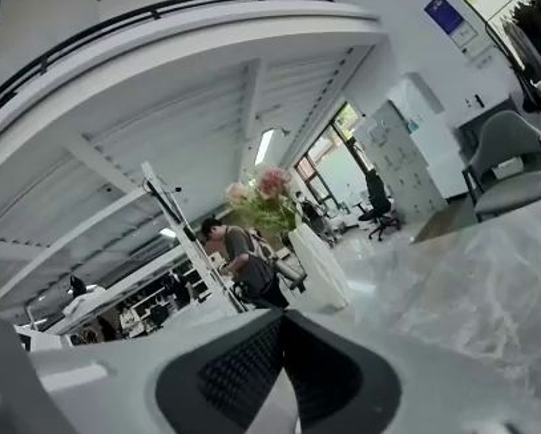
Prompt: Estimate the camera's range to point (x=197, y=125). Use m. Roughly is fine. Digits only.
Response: 2.44

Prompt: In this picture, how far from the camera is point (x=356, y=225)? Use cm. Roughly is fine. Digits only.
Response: 487

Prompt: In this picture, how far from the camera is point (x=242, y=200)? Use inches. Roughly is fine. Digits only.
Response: 16

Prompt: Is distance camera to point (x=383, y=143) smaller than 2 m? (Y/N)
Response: N.

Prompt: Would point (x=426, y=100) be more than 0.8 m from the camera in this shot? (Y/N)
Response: Y.

